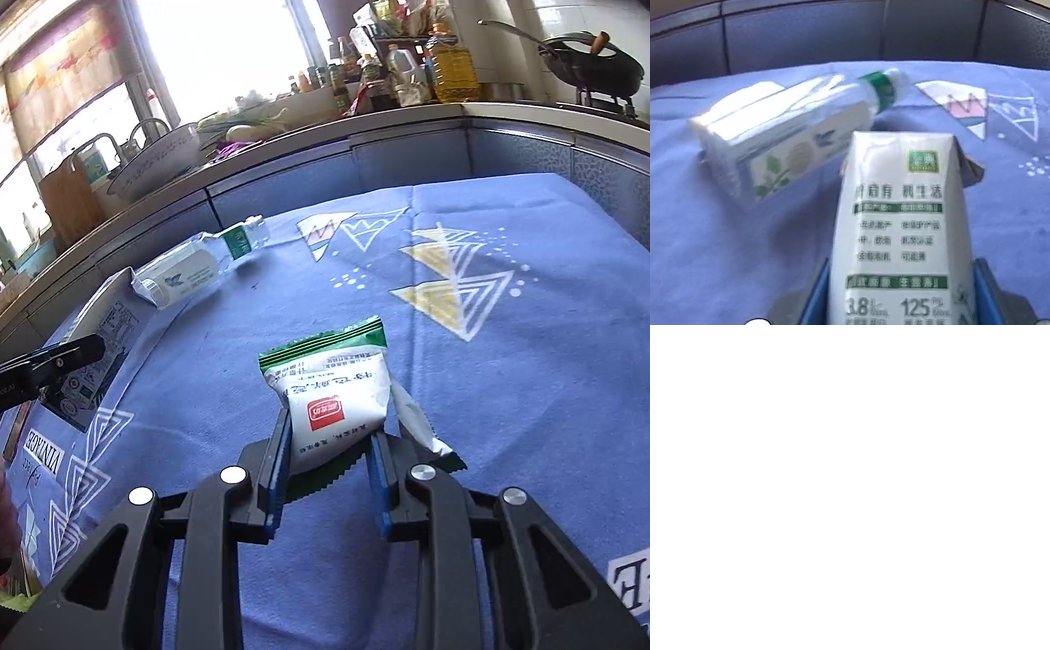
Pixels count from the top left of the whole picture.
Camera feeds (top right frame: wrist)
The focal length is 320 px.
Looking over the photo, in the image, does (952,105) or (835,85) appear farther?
(952,105)

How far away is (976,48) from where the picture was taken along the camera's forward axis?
956mm

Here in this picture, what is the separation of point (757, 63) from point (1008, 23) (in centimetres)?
70.9

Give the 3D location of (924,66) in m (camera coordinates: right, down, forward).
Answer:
(0.098, -0.132, 0.422)

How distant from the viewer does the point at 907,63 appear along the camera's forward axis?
42.8cm

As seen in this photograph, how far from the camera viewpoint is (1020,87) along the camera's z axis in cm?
38.3

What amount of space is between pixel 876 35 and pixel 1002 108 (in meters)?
0.514

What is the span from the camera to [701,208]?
240mm

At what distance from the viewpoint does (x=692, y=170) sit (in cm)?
27.5

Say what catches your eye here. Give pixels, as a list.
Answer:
- clear plastic bottle [880, 85]

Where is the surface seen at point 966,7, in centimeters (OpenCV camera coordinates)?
(32.4, -46.8, 84.1)

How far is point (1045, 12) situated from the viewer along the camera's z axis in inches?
27.54

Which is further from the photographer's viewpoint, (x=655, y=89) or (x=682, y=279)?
(x=655, y=89)

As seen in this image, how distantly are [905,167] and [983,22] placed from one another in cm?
98.1

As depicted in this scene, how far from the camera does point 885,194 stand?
11.5cm

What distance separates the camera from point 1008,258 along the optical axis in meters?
0.201

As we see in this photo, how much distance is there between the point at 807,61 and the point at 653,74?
0.342 m

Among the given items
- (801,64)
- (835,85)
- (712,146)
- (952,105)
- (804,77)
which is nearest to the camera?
(712,146)
